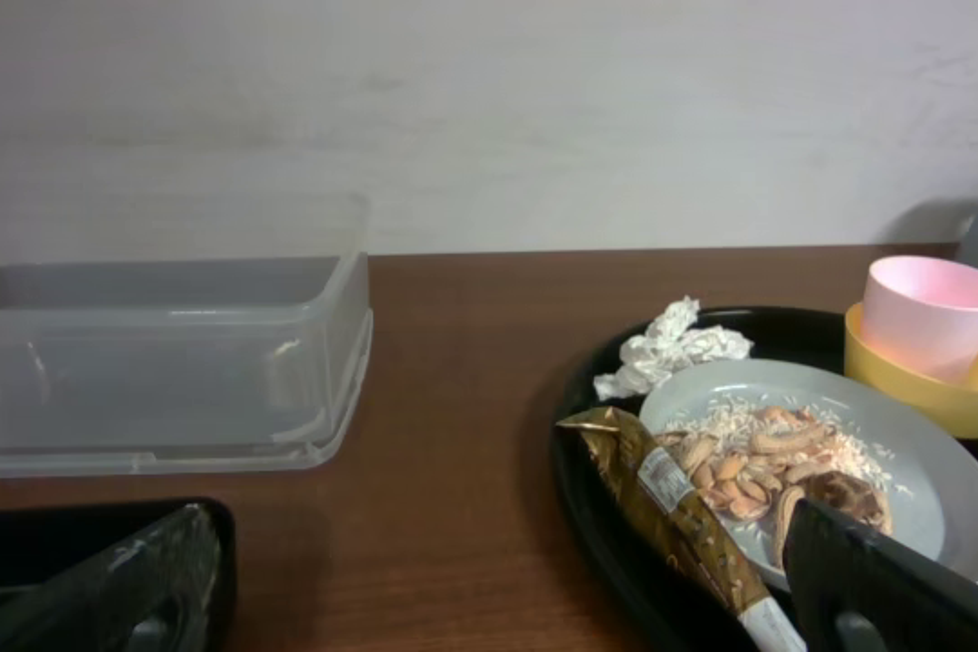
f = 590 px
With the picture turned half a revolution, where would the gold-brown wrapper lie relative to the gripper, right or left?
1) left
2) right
1
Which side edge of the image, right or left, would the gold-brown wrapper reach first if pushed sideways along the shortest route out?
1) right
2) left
1
